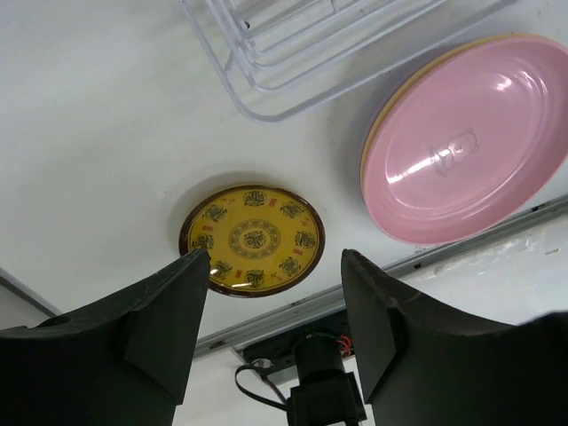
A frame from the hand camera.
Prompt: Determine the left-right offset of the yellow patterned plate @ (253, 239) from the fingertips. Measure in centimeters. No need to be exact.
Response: Left by 3 centimeters.

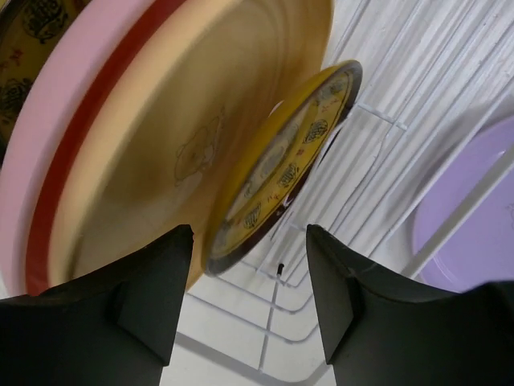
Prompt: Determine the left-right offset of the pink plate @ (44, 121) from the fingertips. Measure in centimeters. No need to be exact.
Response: Left by 5 centimeters.

